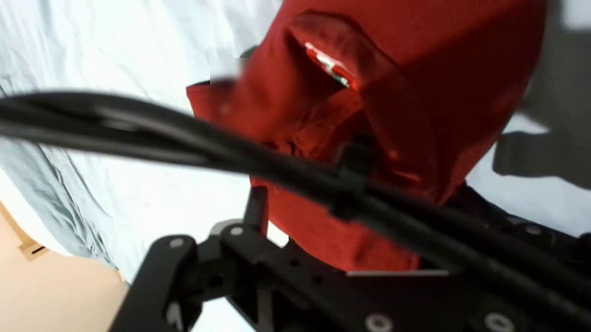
Tell me if the surface at <333, 307> is nearer to the camera than 2 inches. (Y/N)
=> N
Tell me if the red cap at <401, 110> is nearer to the camera than 10 inches. (Y/N)
=> Y
Tell me if the surface at <125, 190> is nearer to the camera than 65 inches. (Y/N)
=> Y
Tell me if the surface at <15, 16> is nearer to the camera than 10 inches. (Y/N)
=> N
Tell me if the surface at <546, 39> is nearer to the camera than 10 inches. (Y/N)
=> Y
